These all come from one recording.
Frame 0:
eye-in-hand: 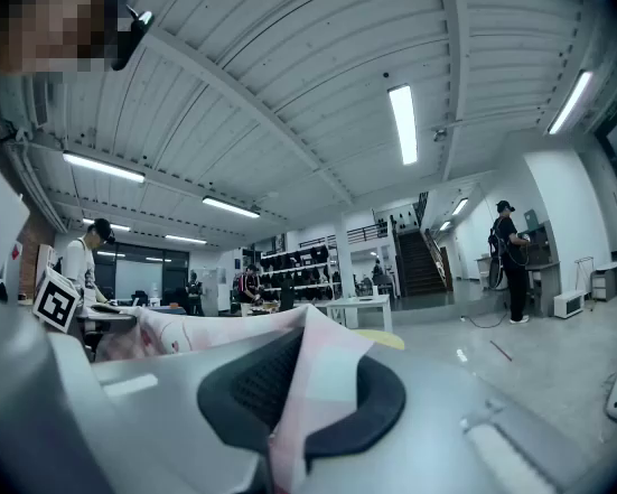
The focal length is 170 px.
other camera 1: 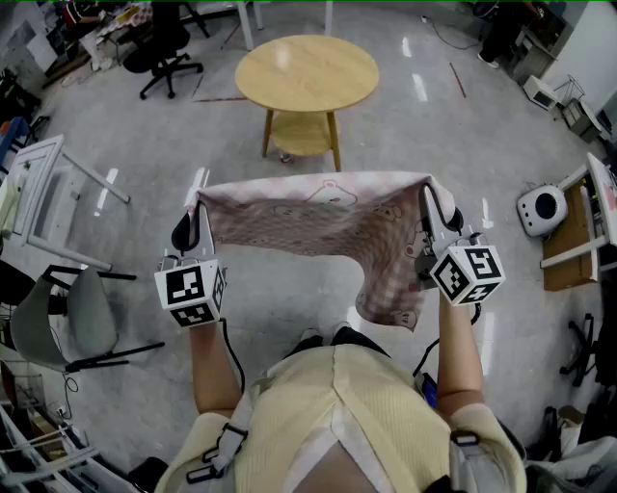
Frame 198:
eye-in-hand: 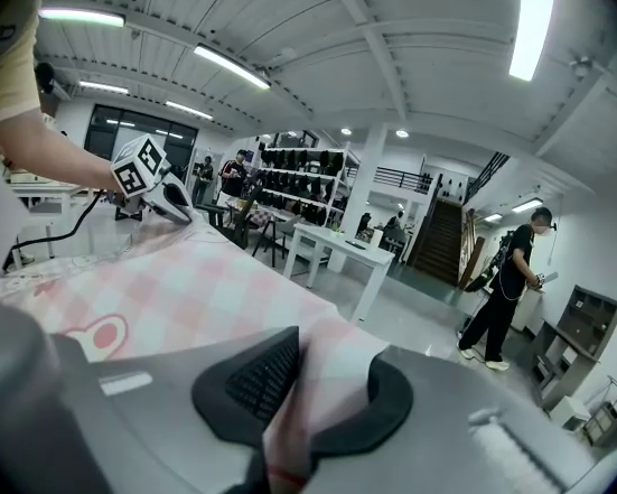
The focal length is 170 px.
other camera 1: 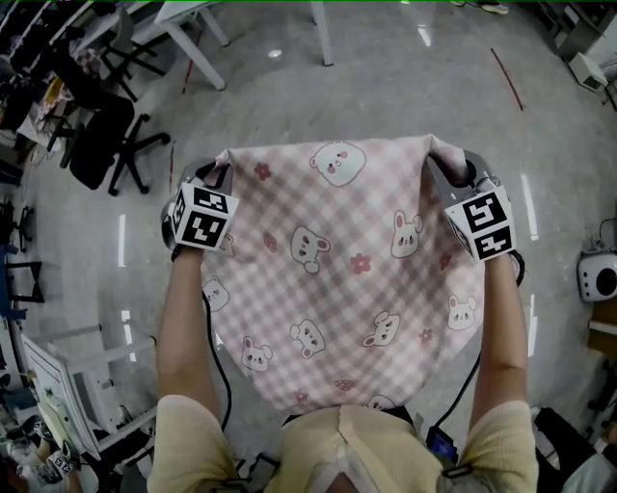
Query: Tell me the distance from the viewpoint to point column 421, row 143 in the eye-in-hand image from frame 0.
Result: Roughly 2.02 m
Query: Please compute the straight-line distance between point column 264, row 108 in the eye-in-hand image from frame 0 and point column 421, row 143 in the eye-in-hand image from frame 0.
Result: Roughly 2.25 m
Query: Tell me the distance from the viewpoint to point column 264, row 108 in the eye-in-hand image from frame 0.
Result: Roughly 1.41 m
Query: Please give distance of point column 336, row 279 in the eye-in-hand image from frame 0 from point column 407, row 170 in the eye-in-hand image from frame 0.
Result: Roughly 2.66 m
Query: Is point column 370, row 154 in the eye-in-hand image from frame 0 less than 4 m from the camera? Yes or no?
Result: Yes
